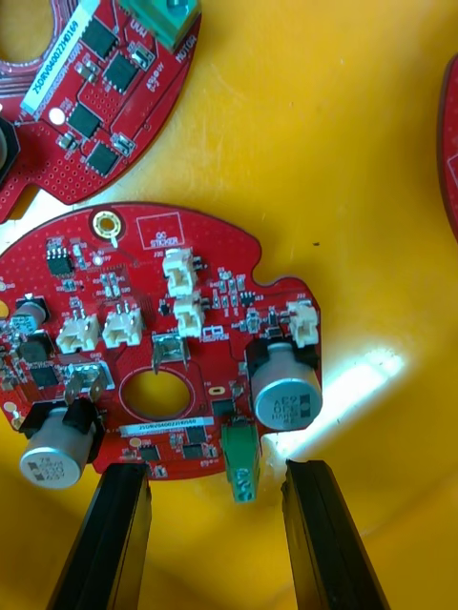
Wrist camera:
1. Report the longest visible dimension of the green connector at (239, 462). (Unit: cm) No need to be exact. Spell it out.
Two centimetres.
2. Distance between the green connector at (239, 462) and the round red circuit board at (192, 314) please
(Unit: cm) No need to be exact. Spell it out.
Five centimetres.
